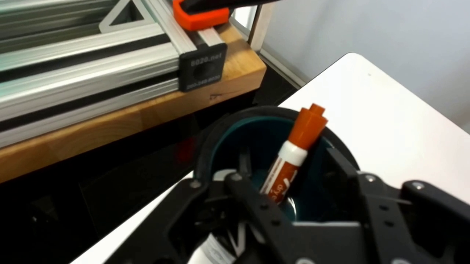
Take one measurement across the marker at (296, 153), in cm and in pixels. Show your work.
Actual span ≈ 1.6 cm
Edge pixels: (282, 146), (305, 158)
Span in the image = √((305 - 282)² + (158 - 146)²) = 26 px
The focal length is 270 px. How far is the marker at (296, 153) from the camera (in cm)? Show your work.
Depth = focal length · actual span / span in the image = 270 · 1.6 / 26 = 16.6 cm
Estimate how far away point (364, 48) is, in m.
1.073
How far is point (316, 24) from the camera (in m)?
1.167
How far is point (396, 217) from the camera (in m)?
0.091
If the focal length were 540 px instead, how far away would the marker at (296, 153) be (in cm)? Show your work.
Depth = focal length · actual span / span in the image = 540 · 1.6 / 26 = 33.2 cm
